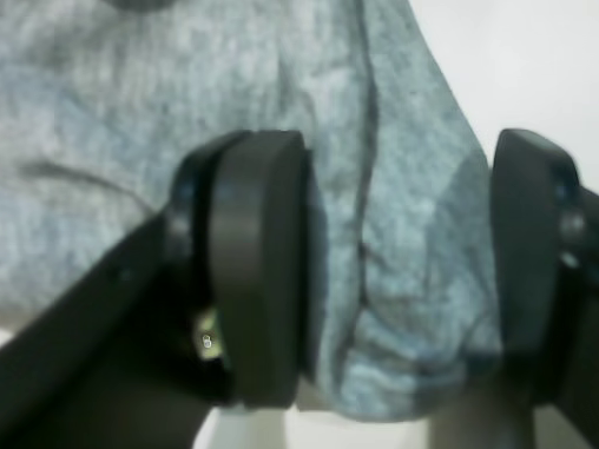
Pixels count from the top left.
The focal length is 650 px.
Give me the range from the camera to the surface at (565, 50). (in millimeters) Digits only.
111
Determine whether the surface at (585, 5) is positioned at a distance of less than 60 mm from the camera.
no
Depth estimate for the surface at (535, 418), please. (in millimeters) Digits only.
114
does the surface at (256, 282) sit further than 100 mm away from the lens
no
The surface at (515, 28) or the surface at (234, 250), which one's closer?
surface at (234, 250)
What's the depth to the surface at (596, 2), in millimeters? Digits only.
110
